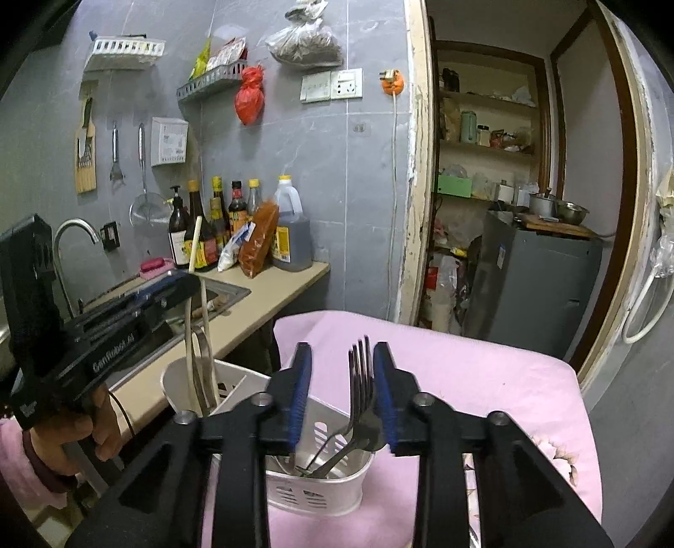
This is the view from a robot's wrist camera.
pixel 382,355 z distance from camera (centimeters): 11.0
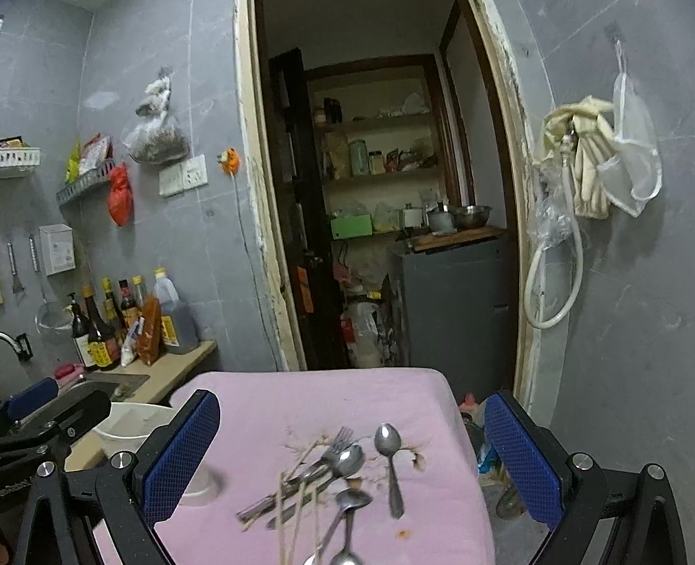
pixel 533,175 z distance from camera (centimeters): 68.8
